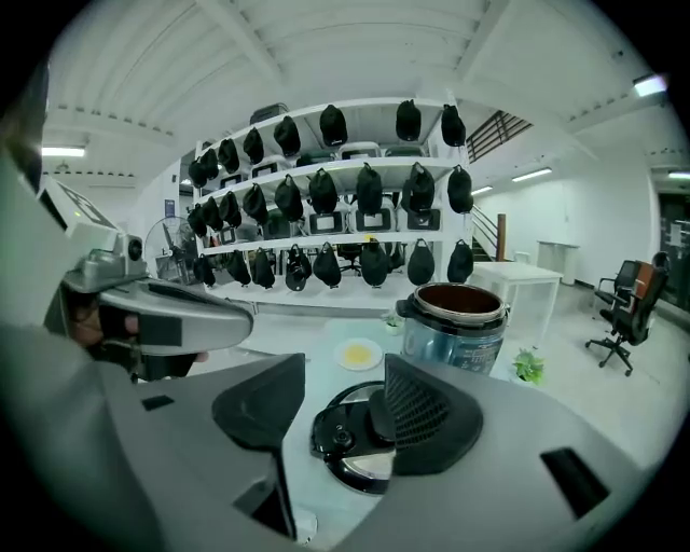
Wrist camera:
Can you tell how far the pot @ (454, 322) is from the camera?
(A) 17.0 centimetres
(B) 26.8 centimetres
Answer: B
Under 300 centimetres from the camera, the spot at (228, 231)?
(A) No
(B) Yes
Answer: B
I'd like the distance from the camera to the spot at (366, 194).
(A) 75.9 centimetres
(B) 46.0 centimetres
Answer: A
